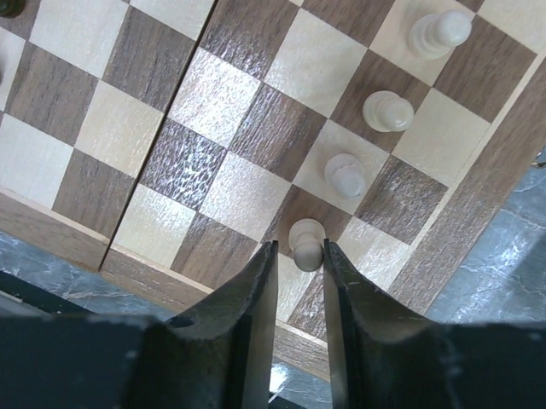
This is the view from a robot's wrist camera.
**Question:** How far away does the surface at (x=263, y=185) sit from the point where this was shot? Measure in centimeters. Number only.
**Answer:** 15.7

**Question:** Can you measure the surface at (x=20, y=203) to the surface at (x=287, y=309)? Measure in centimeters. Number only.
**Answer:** 12.7

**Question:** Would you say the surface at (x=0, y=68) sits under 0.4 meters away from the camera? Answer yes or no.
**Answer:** Yes

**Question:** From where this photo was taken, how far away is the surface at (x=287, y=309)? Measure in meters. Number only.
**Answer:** 0.173

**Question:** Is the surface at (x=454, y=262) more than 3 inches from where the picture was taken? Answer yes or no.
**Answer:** Yes

